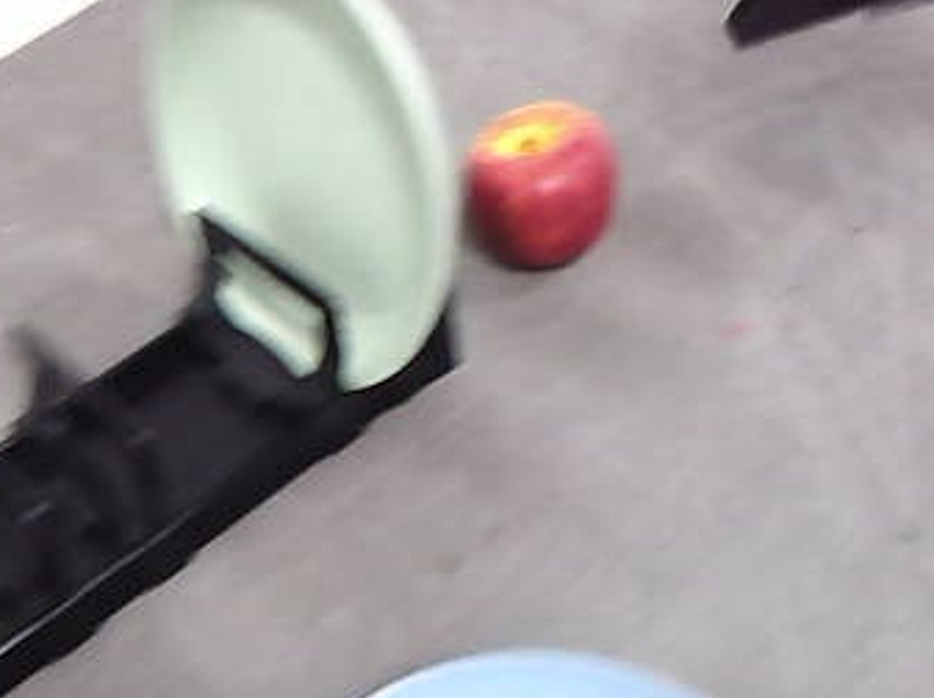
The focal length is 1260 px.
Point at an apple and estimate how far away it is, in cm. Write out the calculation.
Position in the image: (544, 159)
Edges: (541, 103), (541, 267)
Size in pixels = 267 - 103 = 164 px
Physical size: about 7.8 cm
Distance = focal length * physical size / size in pixels = 1260 * 7.8 / 164 = 59.9 cm
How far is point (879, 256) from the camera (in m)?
0.598
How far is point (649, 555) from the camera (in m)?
0.522
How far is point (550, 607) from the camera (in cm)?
51.6
